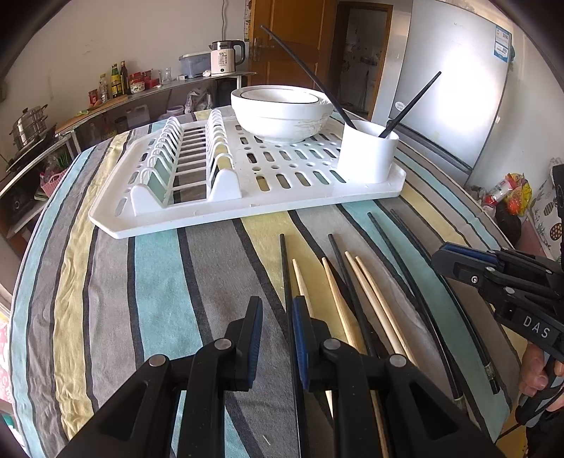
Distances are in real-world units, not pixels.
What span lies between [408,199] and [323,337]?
0.808 ft

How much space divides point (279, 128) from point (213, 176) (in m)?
0.113

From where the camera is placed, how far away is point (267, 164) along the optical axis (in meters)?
0.255

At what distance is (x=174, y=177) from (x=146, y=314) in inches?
6.58

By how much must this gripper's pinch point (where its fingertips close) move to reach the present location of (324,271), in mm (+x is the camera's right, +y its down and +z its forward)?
(35, -15, 36)

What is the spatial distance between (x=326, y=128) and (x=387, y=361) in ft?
1.318

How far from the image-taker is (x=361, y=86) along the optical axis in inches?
111.72

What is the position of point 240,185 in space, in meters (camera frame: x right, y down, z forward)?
(-0.041, -0.064, 0.219)

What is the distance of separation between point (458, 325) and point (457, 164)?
36.49 inches

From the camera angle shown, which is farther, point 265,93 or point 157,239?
point 265,93

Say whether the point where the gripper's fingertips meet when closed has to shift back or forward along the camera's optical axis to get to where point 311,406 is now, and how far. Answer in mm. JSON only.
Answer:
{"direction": "back", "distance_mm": 28}

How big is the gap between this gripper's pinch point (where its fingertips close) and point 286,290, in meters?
0.023

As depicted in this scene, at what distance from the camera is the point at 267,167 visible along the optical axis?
25.1cm

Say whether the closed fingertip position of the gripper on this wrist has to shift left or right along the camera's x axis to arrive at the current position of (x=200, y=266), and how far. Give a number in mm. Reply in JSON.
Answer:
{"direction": "left", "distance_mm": 61}

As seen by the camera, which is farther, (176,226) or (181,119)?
(181,119)

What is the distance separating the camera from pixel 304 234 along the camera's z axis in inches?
7.50

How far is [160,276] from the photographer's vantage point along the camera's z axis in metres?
0.152

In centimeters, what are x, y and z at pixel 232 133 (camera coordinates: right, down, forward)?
(-7.8, -18.8, 32.1)

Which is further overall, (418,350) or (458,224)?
(458,224)

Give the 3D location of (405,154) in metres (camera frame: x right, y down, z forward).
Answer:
(0.256, -0.188, 0.358)

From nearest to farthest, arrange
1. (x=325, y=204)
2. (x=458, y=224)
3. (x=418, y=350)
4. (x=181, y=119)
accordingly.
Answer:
1. (x=418, y=350)
2. (x=325, y=204)
3. (x=458, y=224)
4. (x=181, y=119)

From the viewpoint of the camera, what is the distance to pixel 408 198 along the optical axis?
0.818ft

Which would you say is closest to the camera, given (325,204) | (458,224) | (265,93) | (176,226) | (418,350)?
(418,350)

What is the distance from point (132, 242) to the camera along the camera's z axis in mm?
170

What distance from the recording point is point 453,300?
15.2 centimetres

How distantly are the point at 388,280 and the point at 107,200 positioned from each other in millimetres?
298

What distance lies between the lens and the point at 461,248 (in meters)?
0.126
